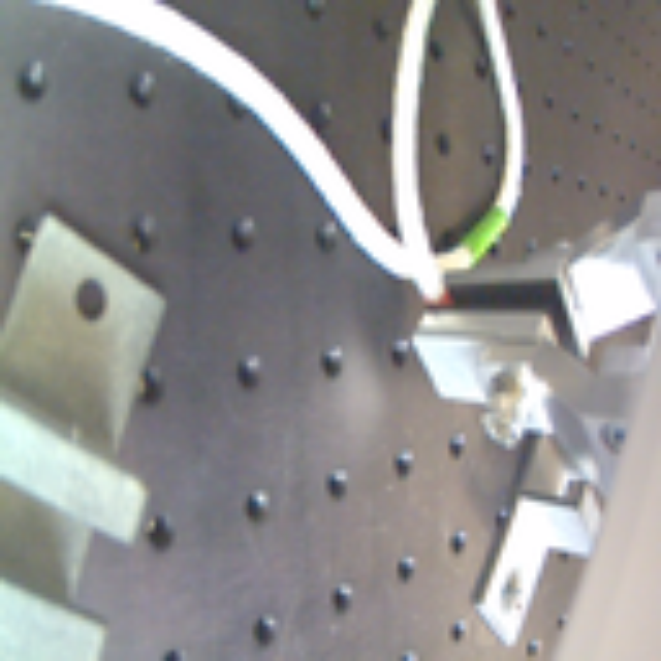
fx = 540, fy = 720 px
Measure the straight-line distance from pixel column 389, row 338 to pixel column 33, row 172. Give it in cm. Leave out the unit.
9.8
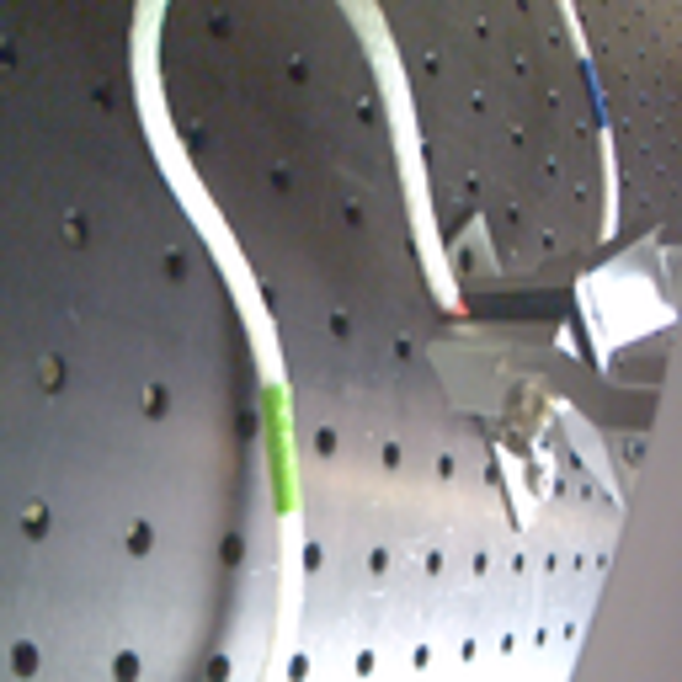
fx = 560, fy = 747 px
Measure the straight-line distance from pixel column 562, row 114 to pixel column 157, row 295. Give it in cm. Leave out the unit.
18.8
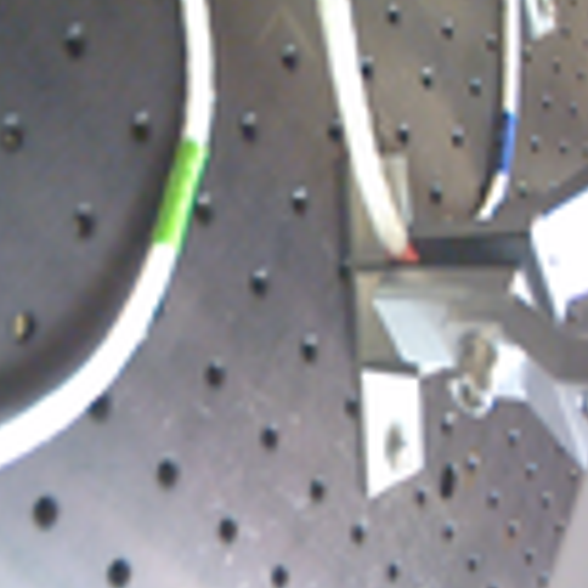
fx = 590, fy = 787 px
Measure the straight-line distance from pixel column 274, row 59 to pixel column 144, row 375. Give it in cm. Leave out the unit.
8.3
